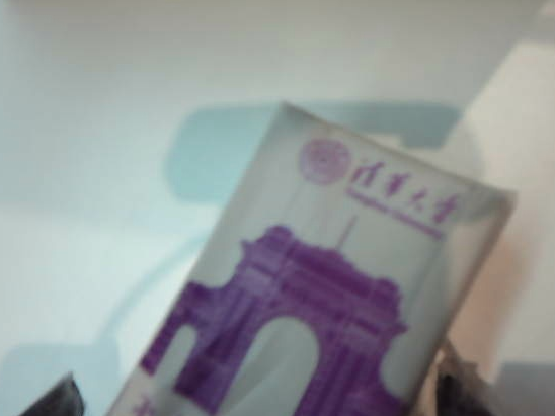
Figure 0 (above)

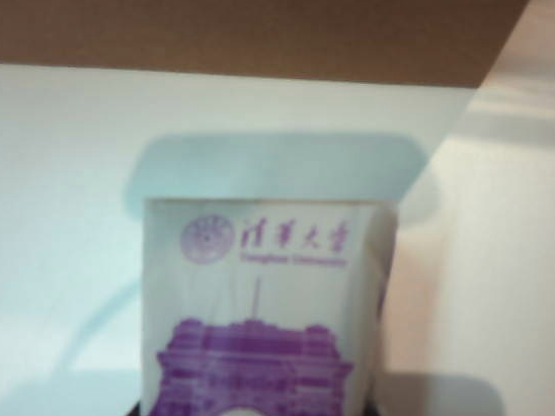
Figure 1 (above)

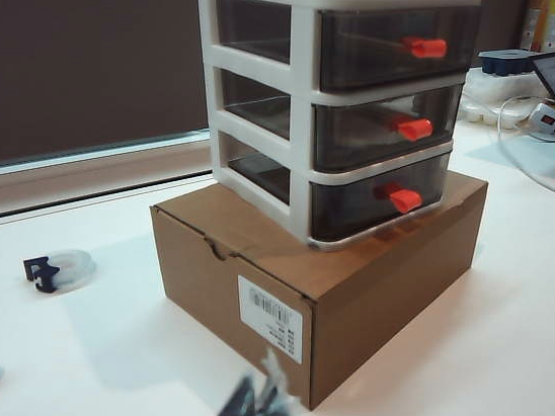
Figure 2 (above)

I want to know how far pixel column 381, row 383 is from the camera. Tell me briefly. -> About 0.319 m from the camera.
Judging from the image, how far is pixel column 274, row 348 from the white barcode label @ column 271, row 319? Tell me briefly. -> approx 0.024 m
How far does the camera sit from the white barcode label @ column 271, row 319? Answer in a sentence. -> Its depth is about 0.296 m.
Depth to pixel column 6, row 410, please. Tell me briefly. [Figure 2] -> Around 0.308 m.
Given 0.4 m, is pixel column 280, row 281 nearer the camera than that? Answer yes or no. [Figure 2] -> Yes.
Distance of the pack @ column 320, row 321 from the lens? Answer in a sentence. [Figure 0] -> It's about 0.085 m away.
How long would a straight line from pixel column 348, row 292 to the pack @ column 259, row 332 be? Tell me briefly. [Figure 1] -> Best guess: 0.017 m.
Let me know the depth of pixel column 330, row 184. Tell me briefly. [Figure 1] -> 0.125 m from the camera.
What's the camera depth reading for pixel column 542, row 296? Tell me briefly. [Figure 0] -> Close to 0.108 m.
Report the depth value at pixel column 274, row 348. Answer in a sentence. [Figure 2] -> That's 0.305 m.
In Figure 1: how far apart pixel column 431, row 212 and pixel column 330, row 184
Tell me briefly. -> Approximately 0.028 m.
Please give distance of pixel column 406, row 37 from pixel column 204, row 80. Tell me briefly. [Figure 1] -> Best guess: 0.060 m.
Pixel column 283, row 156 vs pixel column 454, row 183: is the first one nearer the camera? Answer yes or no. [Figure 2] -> Yes.
